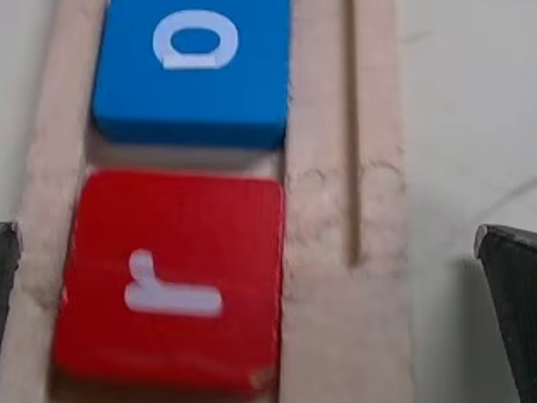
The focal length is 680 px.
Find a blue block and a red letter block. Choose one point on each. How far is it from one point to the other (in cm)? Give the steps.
Blue block: at (191, 57), depth ≈ 11.2 cm
Red letter block: at (172, 279), depth ≈ 9.7 cm
Difference in the image plane ≈ 3.5 cm
Depth difference = 11.2 - 9.7 = 1.5 cm
Total distance = √(difference in the image plane² + depth difference²) = √(3.5² + 1.5²) = 3.8 cm
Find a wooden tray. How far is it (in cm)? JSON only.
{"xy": [360, 353], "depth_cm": 9.6}
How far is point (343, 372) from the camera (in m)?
0.095
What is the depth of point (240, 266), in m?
0.098
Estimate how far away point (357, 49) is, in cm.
11.6
